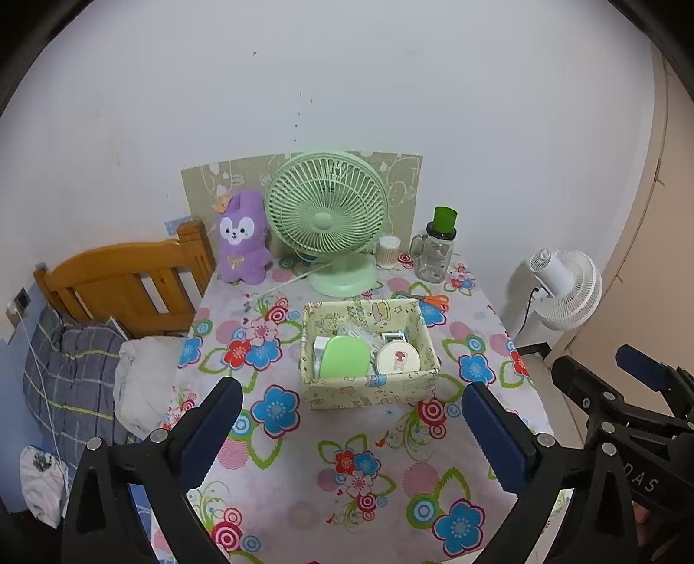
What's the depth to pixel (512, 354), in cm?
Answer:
49.2 cm
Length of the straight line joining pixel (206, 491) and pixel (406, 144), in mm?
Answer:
797 mm
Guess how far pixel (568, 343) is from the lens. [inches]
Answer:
43.4 in
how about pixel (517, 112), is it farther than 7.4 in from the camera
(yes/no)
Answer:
yes
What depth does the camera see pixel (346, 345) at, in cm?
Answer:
41.3 cm
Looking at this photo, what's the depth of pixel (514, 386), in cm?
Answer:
43.5 cm
